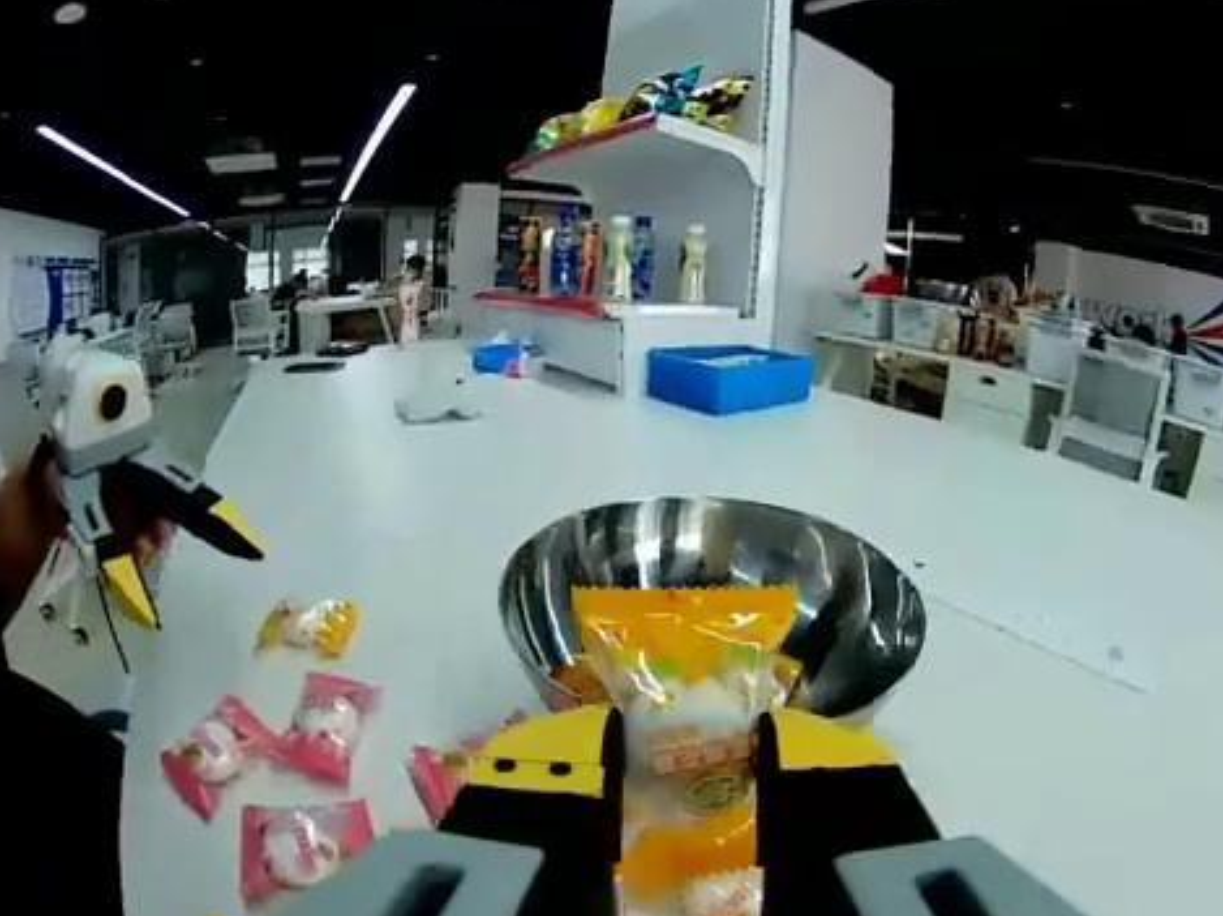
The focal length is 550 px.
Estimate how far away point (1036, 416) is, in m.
1.974
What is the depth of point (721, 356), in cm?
110.2
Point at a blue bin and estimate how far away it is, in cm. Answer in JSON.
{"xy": [713, 384], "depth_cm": 90.6}
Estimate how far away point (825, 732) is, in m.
0.093
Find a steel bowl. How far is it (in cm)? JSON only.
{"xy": [859, 625], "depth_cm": 26.6}
